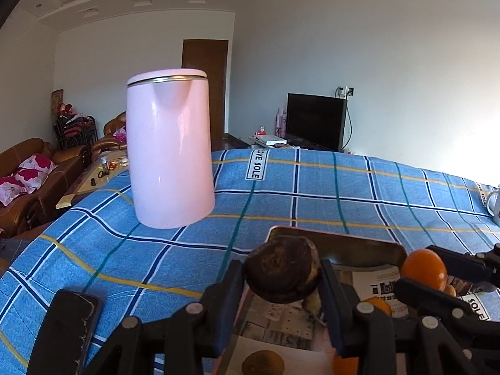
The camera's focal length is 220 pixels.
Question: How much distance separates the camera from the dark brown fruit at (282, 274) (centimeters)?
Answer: about 10.4 centimeters

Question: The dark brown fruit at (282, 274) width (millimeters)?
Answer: about 39 millimeters

